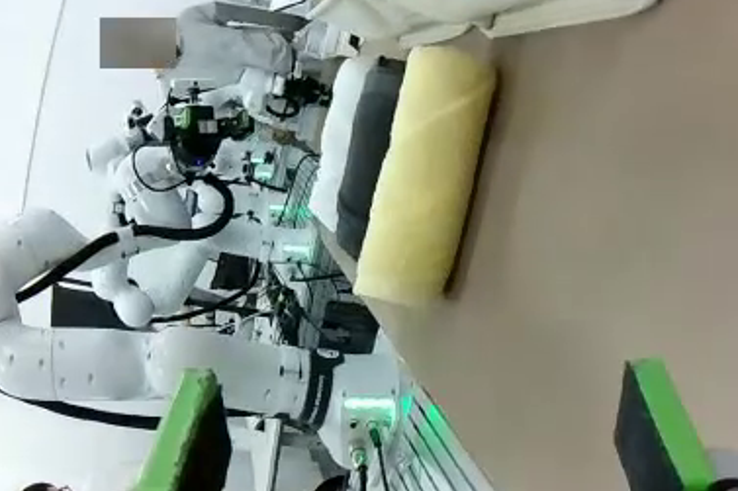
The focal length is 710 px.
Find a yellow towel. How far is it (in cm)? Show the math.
Location: (423, 190)
Opposite edges: (396, 301), (458, 51)
Span in pixels = sqrt((458 - 396)^2 + (301 - 51)^2) = 258 px
Physical span ≈ 20.8 cm
Distance = focal length * physical span / span in pixels = 710 * 20.8 / 258 = 57.2 cm
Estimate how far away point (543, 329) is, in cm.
43.8
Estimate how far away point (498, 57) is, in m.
0.607
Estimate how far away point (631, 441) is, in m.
0.136
